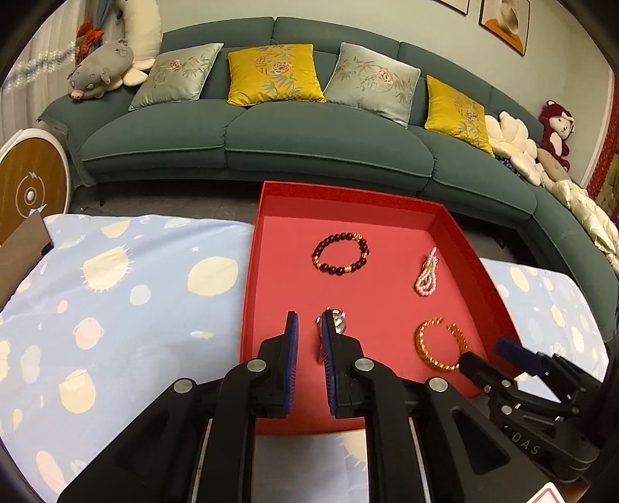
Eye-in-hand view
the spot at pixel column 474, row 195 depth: 0.738 meters
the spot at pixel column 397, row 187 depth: 0.772 meters
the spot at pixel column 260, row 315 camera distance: 0.198 meters
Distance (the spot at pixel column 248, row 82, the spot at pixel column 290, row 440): 1.126 meters
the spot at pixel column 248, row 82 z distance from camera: 0.789 meters
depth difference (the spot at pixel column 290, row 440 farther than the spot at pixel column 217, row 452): 0.091 meters
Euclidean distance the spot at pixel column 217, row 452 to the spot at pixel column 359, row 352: 0.064 meters
